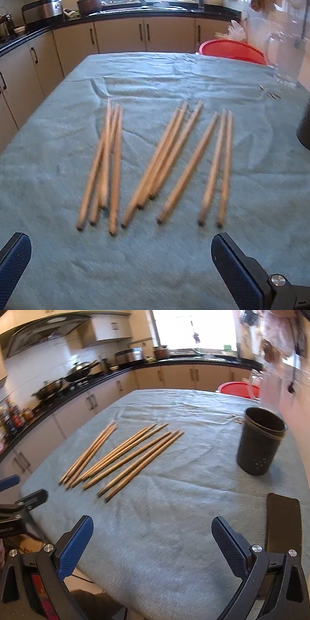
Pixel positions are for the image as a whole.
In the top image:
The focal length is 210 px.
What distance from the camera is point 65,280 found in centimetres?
15.8

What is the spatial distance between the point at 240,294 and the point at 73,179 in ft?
0.751

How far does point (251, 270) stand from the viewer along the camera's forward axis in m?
0.077

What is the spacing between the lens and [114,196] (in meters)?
0.232

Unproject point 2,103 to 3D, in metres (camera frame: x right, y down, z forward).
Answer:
(-0.820, -0.308, 0.928)

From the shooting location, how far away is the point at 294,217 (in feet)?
0.706

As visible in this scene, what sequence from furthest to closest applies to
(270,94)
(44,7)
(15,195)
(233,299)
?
(44,7) > (270,94) > (15,195) > (233,299)

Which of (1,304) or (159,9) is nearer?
(1,304)

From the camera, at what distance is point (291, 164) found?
0.282 m

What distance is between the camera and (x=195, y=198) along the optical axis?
236 mm

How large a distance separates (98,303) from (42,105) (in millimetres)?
388

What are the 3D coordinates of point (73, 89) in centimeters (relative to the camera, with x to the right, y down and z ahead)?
(-17.9, -15.1, 44.0)

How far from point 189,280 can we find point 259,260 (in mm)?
77

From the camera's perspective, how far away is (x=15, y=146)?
0.972 ft

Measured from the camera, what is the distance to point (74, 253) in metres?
0.181

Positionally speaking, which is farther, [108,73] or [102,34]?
[102,34]

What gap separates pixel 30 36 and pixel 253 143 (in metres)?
1.453
